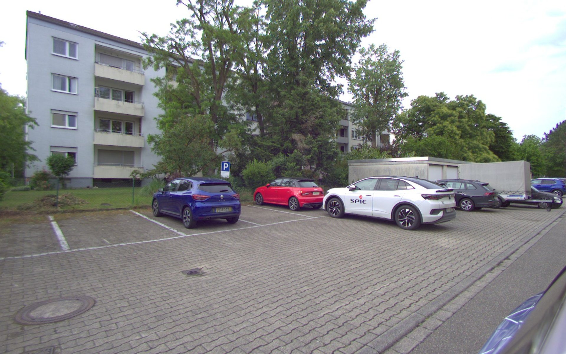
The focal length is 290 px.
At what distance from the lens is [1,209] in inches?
390

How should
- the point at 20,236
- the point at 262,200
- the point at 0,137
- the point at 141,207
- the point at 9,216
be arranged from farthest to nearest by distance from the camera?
the point at 0,137 > the point at 262,200 > the point at 141,207 > the point at 9,216 > the point at 20,236

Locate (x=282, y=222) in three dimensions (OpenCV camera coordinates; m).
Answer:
(0.12, 1.56, 9.69)

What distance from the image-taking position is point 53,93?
75.4 feet

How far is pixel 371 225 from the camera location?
9.45 m

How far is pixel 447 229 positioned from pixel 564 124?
94.1 metres

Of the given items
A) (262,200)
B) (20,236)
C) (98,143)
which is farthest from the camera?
(98,143)

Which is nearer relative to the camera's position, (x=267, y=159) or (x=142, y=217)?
(x=142, y=217)

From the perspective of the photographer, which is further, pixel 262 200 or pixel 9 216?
pixel 262 200

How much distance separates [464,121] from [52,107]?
149 ft

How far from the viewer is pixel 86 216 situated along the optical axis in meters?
9.99

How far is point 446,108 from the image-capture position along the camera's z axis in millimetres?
38793

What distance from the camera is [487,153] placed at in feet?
119

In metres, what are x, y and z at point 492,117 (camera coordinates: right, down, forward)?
(33.32, -8.38, 45.68)

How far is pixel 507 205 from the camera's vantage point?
662 inches

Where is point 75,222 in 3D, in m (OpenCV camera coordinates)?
(-6.29, 1.44, 9.04)

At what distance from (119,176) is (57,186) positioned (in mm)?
4350

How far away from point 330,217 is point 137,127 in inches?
937

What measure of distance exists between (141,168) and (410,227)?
24478 millimetres

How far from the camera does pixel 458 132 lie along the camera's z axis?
122ft

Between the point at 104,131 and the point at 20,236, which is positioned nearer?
the point at 20,236

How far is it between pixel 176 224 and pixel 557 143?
99893 mm

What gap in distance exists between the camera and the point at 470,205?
46.3 ft
